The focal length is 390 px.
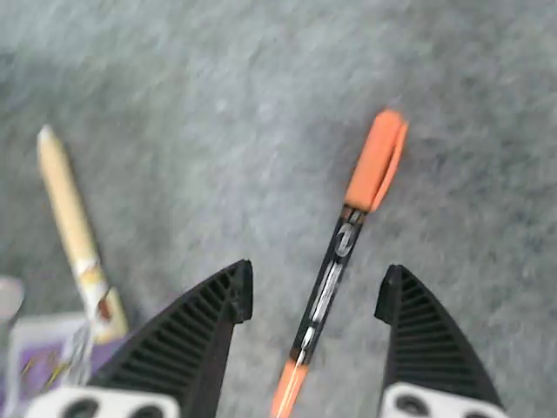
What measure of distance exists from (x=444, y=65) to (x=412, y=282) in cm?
11.1

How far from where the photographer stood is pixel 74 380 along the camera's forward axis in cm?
19.7

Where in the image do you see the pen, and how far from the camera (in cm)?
[343, 252], 18.1 cm

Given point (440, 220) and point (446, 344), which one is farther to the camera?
point (440, 220)

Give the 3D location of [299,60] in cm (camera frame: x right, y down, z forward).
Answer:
(0.6, -7.1, 18.9)

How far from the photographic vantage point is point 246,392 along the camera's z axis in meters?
0.190

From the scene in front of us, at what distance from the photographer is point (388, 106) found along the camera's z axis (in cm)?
18.1

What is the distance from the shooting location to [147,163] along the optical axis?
200mm

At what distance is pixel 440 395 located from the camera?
0.245ft

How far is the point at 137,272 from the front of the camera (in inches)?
7.87

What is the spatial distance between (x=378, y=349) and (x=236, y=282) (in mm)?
95

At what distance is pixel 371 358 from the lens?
0.181 m

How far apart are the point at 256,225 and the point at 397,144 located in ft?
0.247

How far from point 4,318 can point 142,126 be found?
0.123 metres

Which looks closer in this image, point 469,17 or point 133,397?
point 133,397

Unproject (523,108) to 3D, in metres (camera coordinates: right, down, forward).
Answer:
(0.103, -0.044, 0.172)

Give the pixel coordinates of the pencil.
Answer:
[74,225]

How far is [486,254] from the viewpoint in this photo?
0.569 feet

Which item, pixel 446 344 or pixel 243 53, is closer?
pixel 446 344
